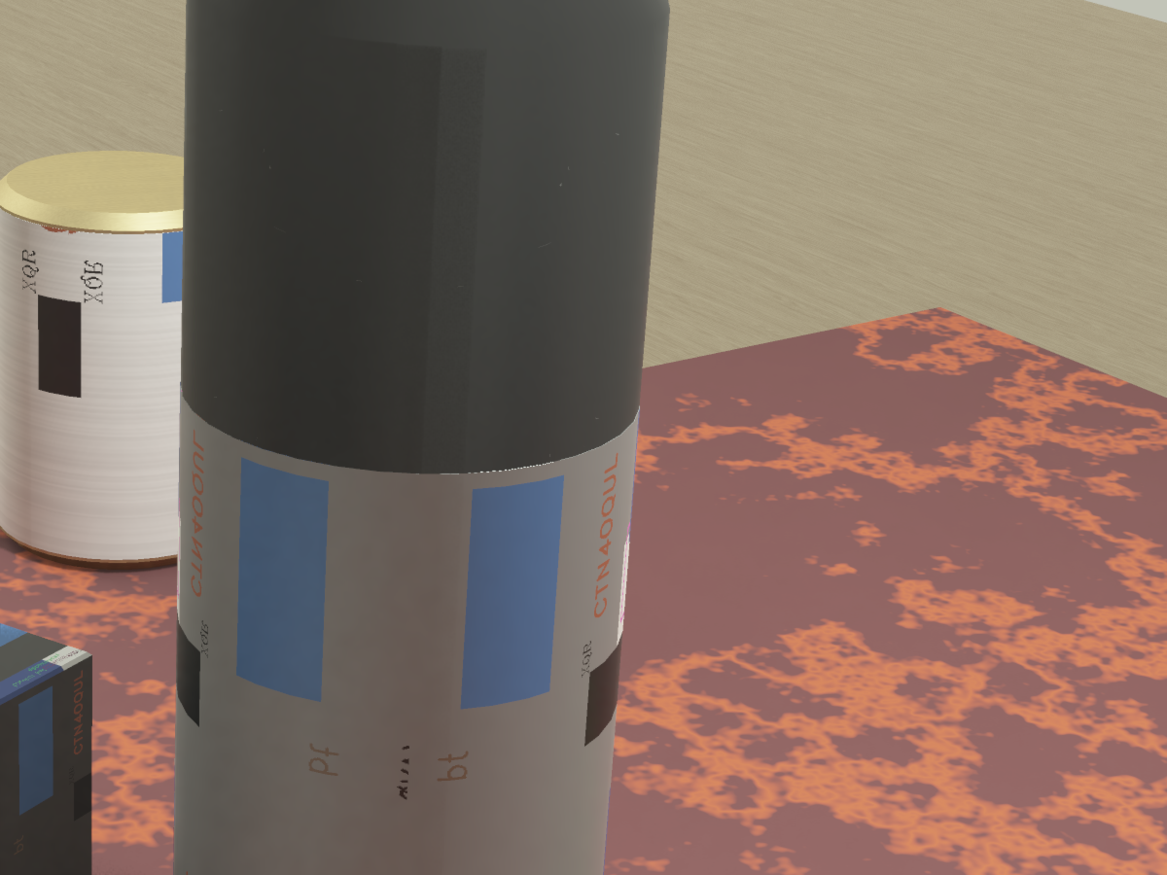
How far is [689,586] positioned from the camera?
33.02 inches

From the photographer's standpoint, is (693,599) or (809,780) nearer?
(809,780)

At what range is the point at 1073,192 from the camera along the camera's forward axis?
14.612 feet

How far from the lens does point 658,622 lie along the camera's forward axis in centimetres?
81.3

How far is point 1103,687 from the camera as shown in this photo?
791mm

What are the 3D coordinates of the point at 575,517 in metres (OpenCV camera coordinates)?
(-0.002, 0.015, 0.512)

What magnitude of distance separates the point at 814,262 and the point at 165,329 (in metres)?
3.251

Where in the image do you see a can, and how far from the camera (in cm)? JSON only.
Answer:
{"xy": [91, 357], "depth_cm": 79.4}

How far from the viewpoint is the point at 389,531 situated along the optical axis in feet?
1.632

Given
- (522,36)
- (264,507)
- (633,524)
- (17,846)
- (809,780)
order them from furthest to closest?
(633,524) → (809,780) → (17,846) → (264,507) → (522,36)

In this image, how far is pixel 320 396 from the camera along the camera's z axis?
491 mm

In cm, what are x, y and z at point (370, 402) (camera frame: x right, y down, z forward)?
(-3.8, -0.6, 48.9)

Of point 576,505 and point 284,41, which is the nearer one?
point 284,41

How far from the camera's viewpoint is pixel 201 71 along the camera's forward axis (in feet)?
1.611

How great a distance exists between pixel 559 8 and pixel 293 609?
0.394 feet

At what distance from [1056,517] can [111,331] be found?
12.52 inches

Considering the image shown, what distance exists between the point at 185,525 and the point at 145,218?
0.897 feet

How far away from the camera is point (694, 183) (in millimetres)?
4361
